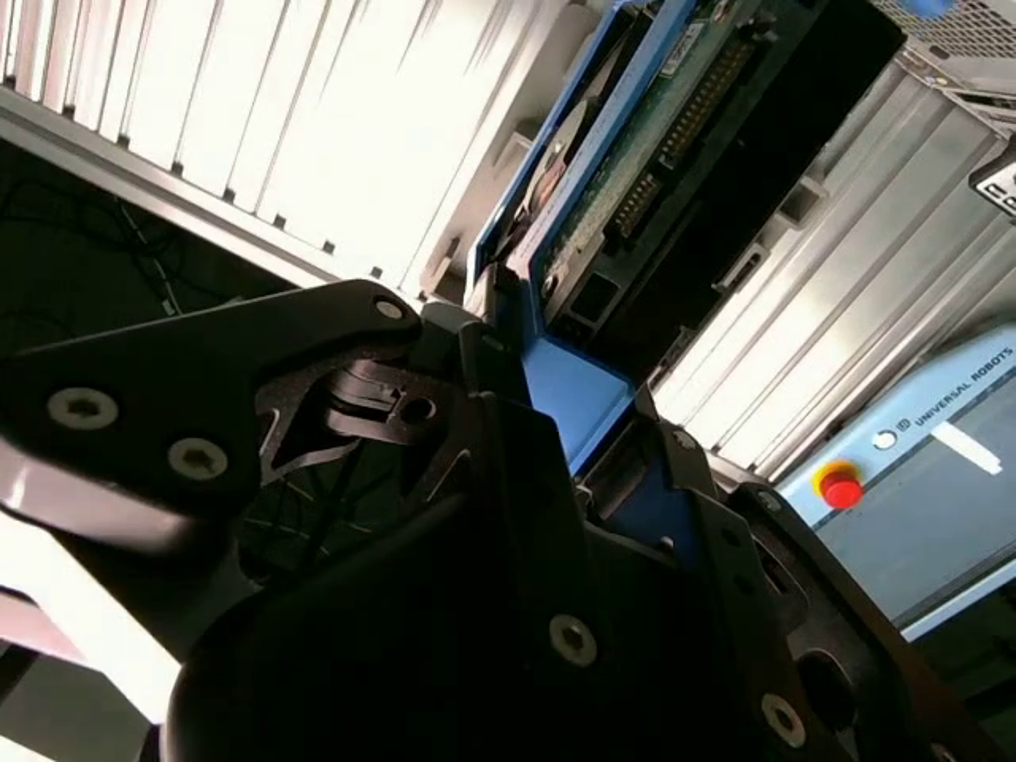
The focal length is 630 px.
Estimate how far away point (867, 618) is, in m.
0.099
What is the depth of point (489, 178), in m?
0.438
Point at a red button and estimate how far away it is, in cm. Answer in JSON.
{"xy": [842, 491], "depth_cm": 48.9}
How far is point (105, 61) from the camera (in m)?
0.420
